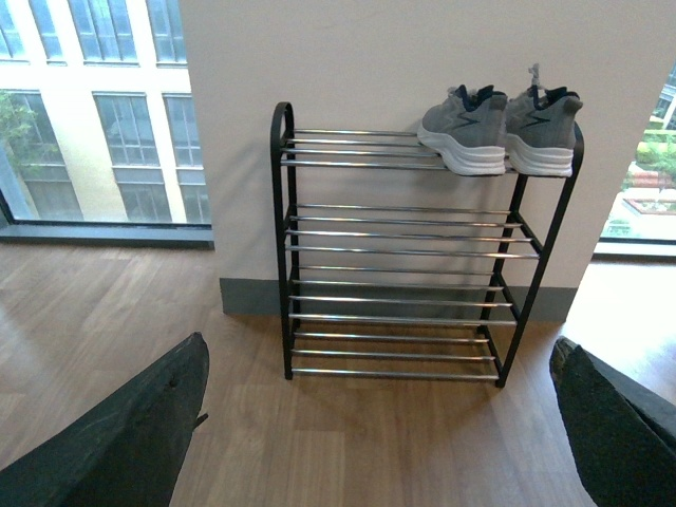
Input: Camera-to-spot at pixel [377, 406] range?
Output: Approximately 81.6 cm
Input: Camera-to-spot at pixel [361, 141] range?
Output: Approximately 81.8 cm
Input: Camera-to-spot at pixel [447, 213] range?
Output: Approximately 92.5 cm
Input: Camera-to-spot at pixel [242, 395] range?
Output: Approximately 83.5 cm
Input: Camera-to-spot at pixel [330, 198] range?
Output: Approximately 91.0 cm
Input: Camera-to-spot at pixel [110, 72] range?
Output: Approximately 116.5 cm
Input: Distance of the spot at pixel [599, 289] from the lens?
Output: Approximately 113.5 cm
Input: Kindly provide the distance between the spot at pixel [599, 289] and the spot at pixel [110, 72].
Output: Approximately 147.4 cm
